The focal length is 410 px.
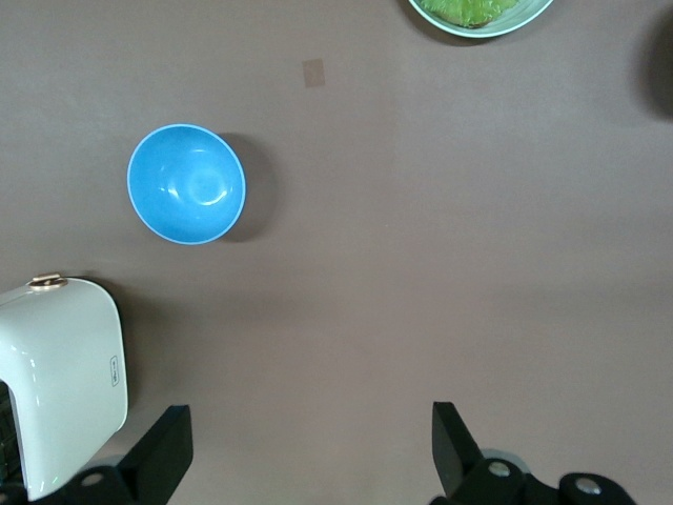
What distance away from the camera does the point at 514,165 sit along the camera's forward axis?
1.619 ft

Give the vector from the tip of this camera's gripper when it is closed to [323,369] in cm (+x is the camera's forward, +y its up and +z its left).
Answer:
(39.8, -9.3, 1.2)

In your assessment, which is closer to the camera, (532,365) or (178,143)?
(178,143)

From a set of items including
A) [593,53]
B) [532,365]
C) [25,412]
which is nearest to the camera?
[25,412]

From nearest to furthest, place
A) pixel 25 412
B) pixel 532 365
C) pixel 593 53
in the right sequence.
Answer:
pixel 25 412 < pixel 593 53 < pixel 532 365

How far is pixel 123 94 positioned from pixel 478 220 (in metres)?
0.46

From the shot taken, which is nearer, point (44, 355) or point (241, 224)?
point (44, 355)

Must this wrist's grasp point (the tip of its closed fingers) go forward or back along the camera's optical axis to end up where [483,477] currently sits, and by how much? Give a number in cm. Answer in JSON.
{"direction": "back", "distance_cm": 6.3}

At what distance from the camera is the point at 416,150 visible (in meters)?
0.49

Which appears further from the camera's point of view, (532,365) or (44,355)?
(532,365)

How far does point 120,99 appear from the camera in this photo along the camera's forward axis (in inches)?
19.25

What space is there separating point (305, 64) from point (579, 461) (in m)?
0.66

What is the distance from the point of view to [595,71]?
0.47m

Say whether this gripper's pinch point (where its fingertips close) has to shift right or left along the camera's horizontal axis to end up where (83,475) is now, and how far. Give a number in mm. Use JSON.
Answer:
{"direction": "left", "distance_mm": 56}

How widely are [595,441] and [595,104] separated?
458 millimetres

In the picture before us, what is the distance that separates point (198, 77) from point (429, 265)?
0.36 meters

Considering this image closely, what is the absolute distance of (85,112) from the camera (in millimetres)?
494

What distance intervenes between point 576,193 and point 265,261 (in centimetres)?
39.9

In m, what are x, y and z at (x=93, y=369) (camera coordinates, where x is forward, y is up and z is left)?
(0.485, -0.135, 0.296)

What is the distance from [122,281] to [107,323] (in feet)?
0.19

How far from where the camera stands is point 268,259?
1.736 ft

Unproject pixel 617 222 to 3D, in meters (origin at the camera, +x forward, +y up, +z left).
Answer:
(0.505, 0.043, -0.347)

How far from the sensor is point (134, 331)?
0.56m

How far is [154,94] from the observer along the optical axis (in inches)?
19.16

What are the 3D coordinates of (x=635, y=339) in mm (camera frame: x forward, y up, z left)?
(538, -110, -395)

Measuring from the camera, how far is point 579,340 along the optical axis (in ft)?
1.77

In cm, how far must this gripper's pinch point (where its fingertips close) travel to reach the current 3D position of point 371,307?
37.9
